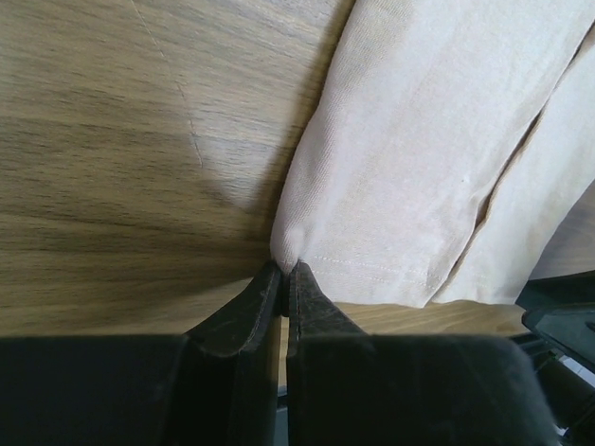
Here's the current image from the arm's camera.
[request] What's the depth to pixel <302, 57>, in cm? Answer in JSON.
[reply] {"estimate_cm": 11.5}
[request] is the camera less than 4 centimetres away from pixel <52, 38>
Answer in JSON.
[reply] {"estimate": false}
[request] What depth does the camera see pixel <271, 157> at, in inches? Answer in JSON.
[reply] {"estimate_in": 5.0}
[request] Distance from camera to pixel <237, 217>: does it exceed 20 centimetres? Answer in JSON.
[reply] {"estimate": false}
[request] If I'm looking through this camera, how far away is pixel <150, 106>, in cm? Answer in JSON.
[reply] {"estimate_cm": 10.1}
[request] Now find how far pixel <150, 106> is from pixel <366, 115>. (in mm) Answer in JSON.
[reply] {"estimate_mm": 73}
